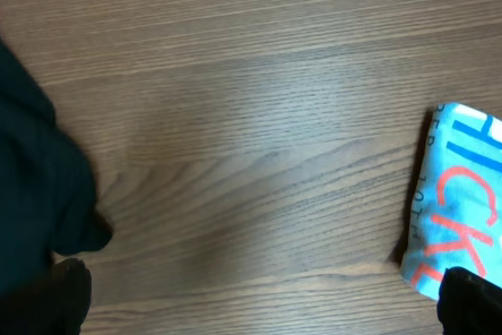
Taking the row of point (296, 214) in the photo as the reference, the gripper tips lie below it.
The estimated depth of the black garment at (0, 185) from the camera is 305 mm.
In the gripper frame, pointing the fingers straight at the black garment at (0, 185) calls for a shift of 224 mm to the left and 88 mm down.
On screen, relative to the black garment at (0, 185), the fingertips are lower.
